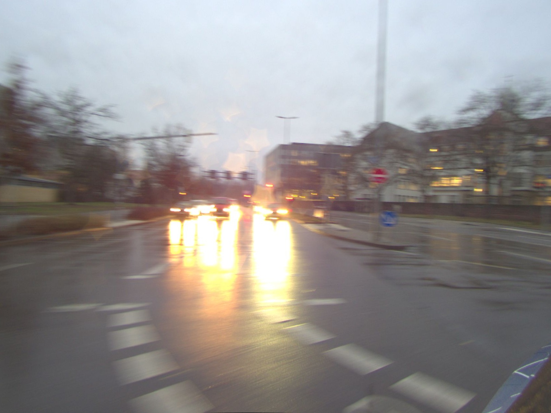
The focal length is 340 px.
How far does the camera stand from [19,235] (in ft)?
39.7

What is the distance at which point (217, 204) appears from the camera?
97.7ft

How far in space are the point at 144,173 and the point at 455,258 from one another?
64.5 meters

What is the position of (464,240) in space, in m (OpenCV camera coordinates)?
(7.84, 1.35, 14.93)

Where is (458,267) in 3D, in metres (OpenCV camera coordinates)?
(4.23, 1.36, 8.29)

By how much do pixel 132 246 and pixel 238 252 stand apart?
360cm

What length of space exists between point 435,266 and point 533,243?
840cm

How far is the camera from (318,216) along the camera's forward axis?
101 feet

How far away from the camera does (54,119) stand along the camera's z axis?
830 inches

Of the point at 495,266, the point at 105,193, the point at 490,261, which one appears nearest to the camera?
the point at 495,266

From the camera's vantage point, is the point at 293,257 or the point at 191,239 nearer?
the point at 293,257

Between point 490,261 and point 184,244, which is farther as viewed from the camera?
point 184,244

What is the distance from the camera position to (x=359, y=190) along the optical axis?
3076 inches

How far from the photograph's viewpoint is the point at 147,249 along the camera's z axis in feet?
34.2

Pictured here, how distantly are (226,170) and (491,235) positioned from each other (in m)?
56.7

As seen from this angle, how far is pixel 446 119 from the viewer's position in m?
55.5

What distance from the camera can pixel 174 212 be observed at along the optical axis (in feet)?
94.2

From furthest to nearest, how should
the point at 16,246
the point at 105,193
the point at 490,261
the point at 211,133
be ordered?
the point at 105,193 > the point at 211,133 > the point at 16,246 > the point at 490,261

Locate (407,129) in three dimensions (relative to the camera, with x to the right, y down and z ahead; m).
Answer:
(21.55, -12.22, 57.90)

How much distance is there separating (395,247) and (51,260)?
10355 mm

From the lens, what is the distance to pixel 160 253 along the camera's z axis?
9491 mm

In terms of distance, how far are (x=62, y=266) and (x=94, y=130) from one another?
30.8 meters

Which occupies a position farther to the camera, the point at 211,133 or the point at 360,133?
the point at 360,133
